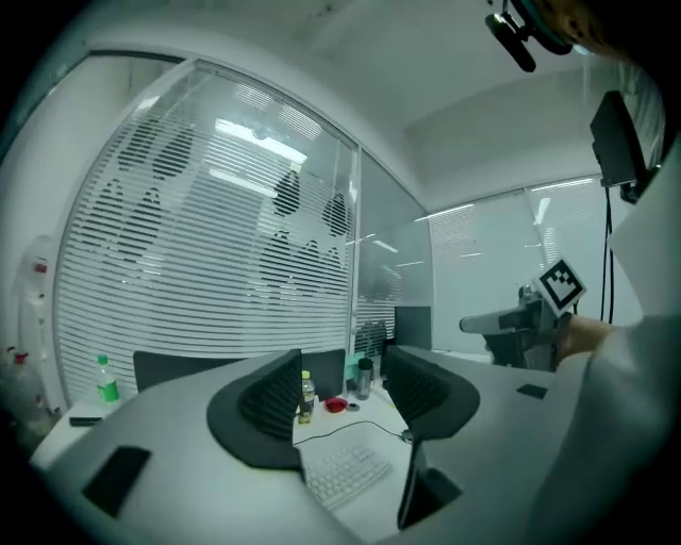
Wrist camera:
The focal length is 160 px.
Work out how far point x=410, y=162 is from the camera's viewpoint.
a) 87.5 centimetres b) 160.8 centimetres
b)
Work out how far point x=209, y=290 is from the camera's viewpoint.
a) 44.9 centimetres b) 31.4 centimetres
a)
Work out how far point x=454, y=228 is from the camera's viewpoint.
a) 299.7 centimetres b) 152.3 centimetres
b)
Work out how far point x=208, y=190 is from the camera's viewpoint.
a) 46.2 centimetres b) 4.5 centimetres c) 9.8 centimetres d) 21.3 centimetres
a)
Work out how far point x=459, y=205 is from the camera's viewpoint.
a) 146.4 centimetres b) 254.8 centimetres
a)
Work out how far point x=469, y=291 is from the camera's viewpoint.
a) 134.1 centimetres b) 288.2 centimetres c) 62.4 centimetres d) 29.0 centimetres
a)
